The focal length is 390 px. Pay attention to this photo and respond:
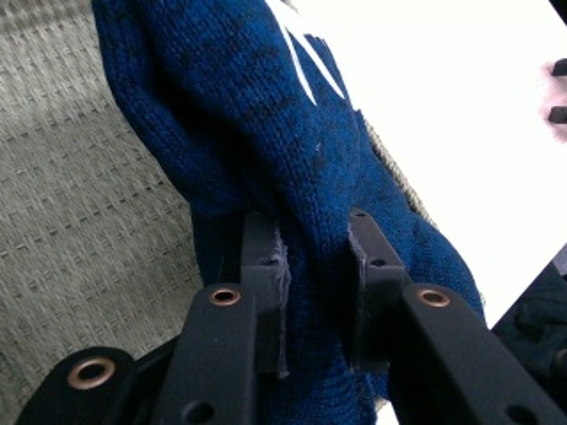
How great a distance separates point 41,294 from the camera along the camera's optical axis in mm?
253

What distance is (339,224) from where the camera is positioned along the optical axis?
91mm

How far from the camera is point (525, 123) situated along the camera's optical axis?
1.632 ft

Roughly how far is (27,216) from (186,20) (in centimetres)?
24.6

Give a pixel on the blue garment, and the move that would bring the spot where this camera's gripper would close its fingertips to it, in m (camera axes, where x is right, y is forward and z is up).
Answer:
(286, 160), offset (-0.005, -0.027, 0.019)

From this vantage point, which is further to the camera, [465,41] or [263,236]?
[465,41]

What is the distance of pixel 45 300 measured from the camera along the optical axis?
253mm

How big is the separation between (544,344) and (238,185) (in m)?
0.518

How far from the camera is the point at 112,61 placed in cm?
8.3

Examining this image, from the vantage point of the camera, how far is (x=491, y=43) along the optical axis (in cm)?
51.4

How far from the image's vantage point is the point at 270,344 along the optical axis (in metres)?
0.081

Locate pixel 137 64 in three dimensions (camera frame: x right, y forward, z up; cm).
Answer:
(-3.3, 8.5, 3.3)

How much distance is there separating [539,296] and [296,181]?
0.595m

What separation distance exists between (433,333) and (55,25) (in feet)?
1.189

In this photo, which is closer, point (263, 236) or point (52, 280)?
point (263, 236)

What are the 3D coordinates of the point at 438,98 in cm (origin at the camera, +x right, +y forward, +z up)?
(17.9, 44.9, 13.2)

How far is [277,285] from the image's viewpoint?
0.079 meters

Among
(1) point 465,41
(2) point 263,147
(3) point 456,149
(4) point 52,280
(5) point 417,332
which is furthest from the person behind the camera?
(1) point 465,41
